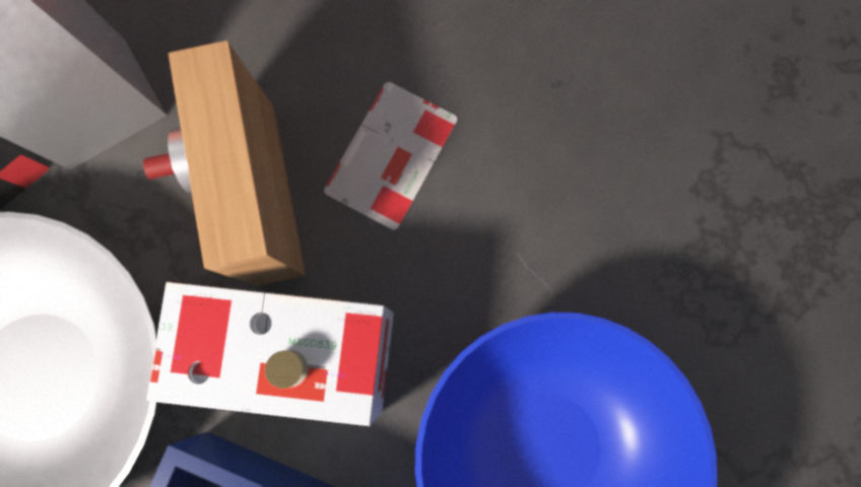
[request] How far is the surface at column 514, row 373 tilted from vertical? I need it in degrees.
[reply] 52
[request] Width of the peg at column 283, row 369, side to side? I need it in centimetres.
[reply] 1.9
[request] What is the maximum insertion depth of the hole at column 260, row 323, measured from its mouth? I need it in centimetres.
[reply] 1.3
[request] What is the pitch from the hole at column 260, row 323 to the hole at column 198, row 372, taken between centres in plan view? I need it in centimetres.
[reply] 4.0
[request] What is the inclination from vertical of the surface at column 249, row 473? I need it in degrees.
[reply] 0
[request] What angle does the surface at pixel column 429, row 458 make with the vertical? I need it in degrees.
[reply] 19
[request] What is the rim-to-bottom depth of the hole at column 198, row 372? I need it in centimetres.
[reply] 0.7
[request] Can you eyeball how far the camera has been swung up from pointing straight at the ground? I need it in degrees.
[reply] 9
